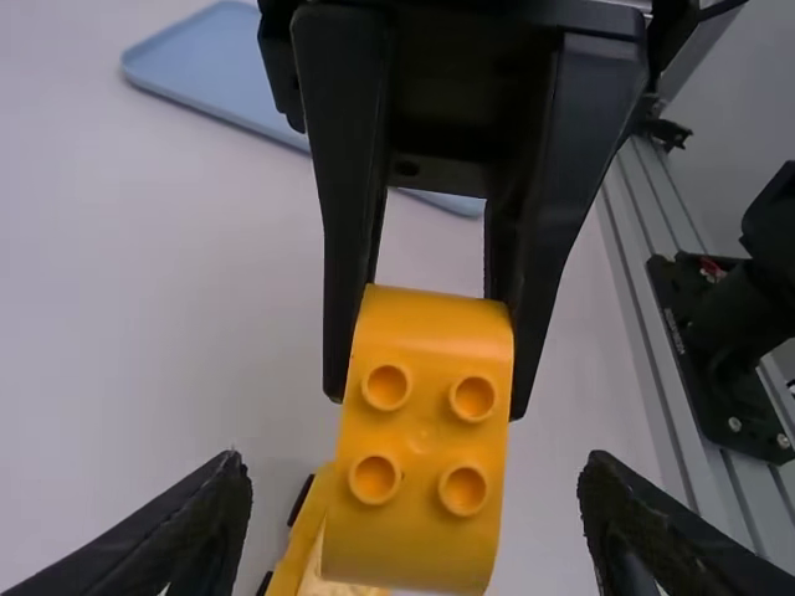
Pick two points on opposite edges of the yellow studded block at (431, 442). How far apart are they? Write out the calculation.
Actual span ≈ 3.0 cm
Edge pixels: (341, 431), (504, 451)
Apparent span = √((504 - 341)² + (451 - 431)²) = 164 px
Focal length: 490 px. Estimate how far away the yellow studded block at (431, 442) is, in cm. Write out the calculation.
Depth = focal length · actual span / apparent span = 490 · 3.0 / 164 = 9.0 cm
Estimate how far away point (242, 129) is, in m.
0.451
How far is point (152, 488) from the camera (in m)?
0.232
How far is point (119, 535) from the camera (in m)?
0.061
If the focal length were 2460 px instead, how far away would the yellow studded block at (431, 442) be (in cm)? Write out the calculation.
Depth = focal length · actual span / apparent span = 2460 · 3.0 / 164 = 45.0 cm
